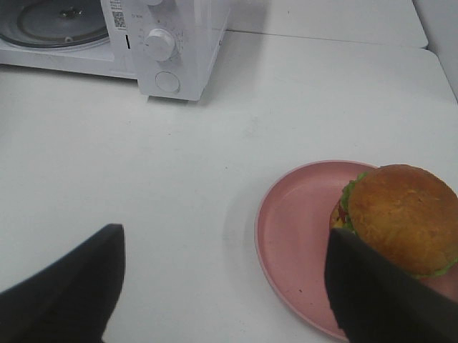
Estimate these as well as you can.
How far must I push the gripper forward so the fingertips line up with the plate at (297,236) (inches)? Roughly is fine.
9 in

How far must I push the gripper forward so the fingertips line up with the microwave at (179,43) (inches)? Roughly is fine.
15 in

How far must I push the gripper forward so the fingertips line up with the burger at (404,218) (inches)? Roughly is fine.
7 in

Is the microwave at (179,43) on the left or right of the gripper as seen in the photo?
Left

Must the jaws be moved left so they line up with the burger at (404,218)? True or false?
False

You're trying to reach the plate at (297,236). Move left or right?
Right

